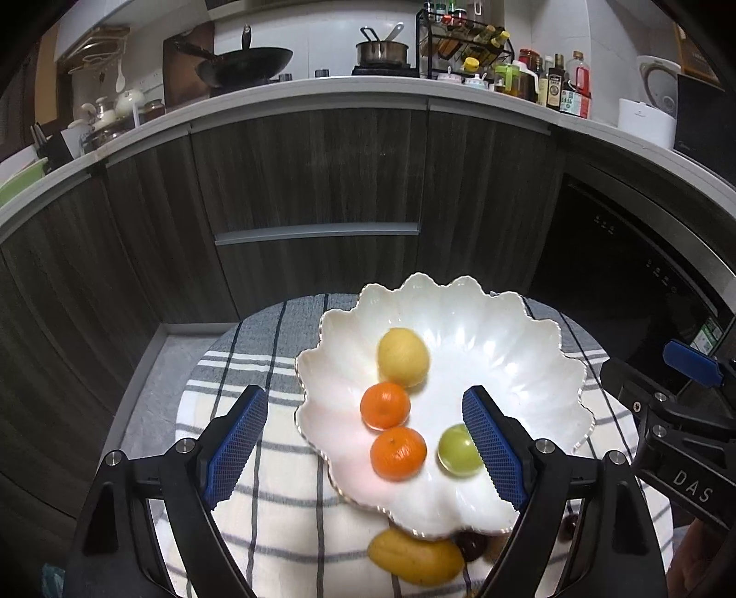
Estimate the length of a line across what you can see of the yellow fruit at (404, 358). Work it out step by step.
Actual span: about 5.6 cm
Opposite edges: (376, 348), (429, 367)
Apparent span = sqrt((429 - 376)^2 + (367 - 348)^2) = 56 px
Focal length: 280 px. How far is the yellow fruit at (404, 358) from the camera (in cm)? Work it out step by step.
Depth = focal length * actual span / apparent span = 280 * 5.6 / 56 = 28.0 cm
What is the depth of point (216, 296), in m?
0.852
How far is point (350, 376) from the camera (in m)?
0.286
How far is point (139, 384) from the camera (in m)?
0.766
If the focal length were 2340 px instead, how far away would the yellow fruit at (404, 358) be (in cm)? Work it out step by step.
Depth = focal length * actual span / apparent span = 2340 * 5.6 / 56 = 234.0 cm
